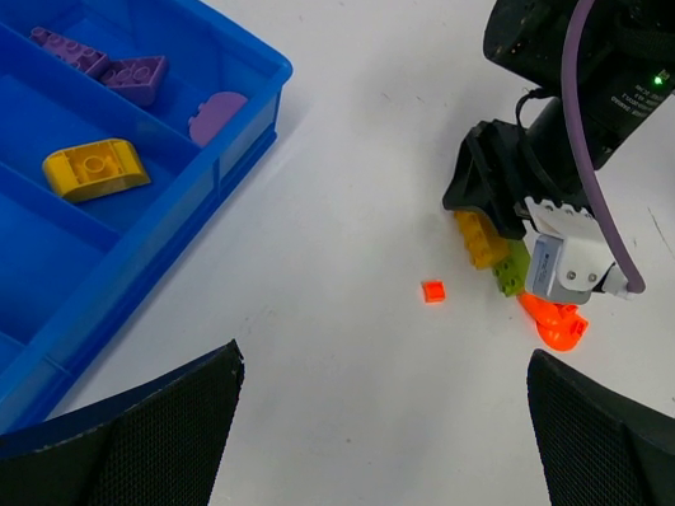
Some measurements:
When the gripper slides sideways to push the yellow brick near 99,168, which side of the gripper trails, left or right, from the camera's view? right
Which direction, right or left, do you sweep the yellow brick near 99,168 to get it farther from the gripper, as the camera sees it? left
